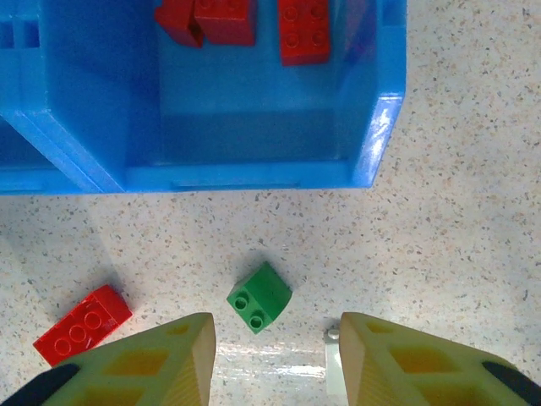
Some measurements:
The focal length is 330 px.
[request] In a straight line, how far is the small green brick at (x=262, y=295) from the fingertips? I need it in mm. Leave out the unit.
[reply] 131
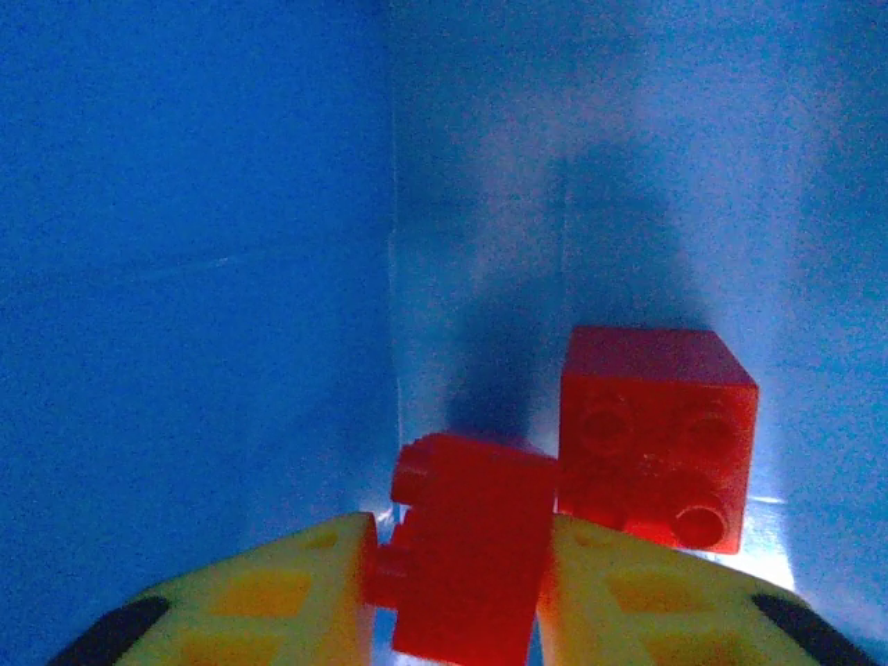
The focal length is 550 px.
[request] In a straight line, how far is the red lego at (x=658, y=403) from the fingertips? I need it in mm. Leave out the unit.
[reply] 42
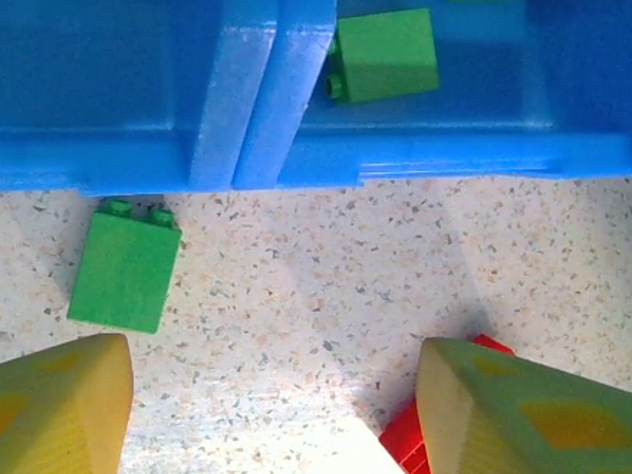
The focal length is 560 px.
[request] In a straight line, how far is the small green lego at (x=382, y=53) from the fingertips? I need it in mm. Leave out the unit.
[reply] 143
